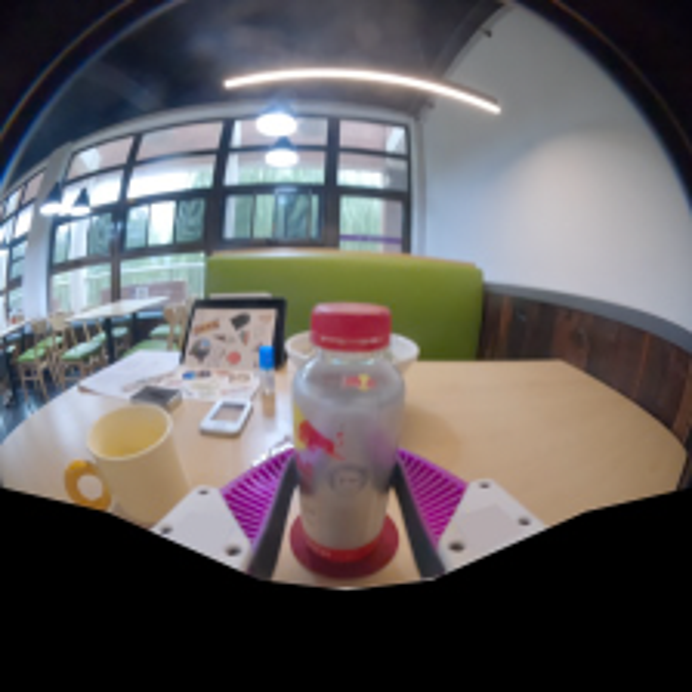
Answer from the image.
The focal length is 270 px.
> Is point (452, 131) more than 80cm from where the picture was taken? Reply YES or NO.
YES
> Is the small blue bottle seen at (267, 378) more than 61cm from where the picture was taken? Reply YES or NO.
NO
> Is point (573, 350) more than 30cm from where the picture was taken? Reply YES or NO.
YES
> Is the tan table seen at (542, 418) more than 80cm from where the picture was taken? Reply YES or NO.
NO
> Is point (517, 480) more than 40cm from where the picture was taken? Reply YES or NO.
NO
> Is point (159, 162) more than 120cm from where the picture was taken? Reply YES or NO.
YES
